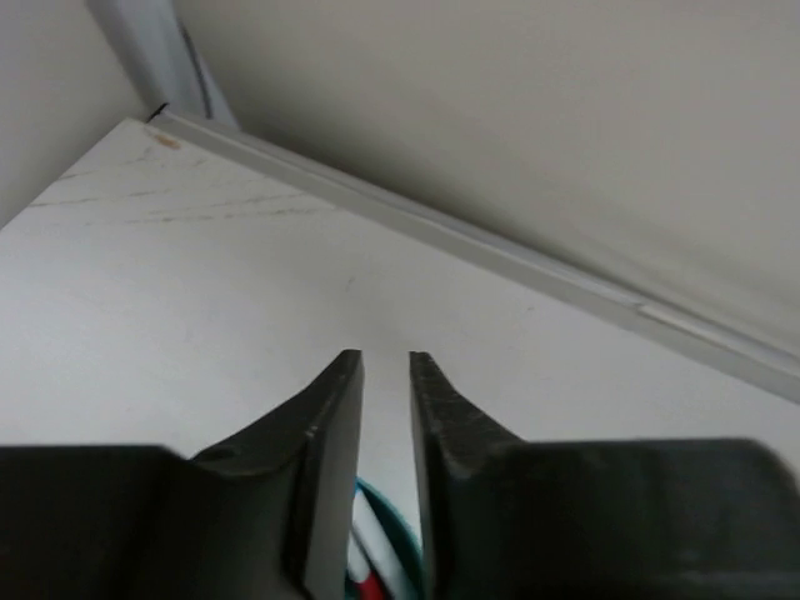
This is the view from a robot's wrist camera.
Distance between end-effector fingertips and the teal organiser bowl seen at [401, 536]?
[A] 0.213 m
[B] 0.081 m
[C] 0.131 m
C
